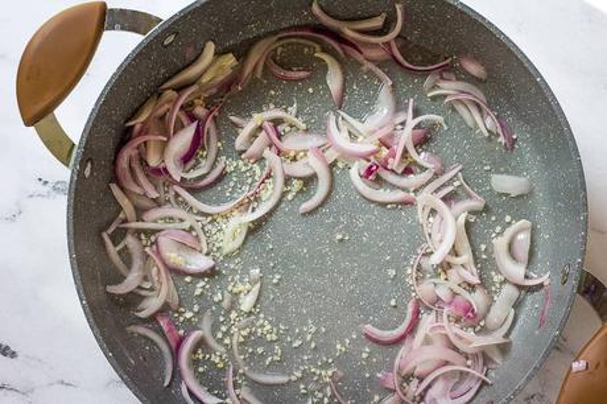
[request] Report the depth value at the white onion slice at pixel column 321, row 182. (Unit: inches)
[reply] 33.1 in.
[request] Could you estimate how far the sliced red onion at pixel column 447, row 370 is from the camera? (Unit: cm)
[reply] 82.0 cm.
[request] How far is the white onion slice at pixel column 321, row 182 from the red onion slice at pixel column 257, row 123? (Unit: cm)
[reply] 5.0 cm.
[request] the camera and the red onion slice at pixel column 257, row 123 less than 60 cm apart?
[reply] No.
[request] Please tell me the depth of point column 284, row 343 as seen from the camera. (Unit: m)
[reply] 0.834 m.
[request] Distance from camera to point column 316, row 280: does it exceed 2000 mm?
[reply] No.
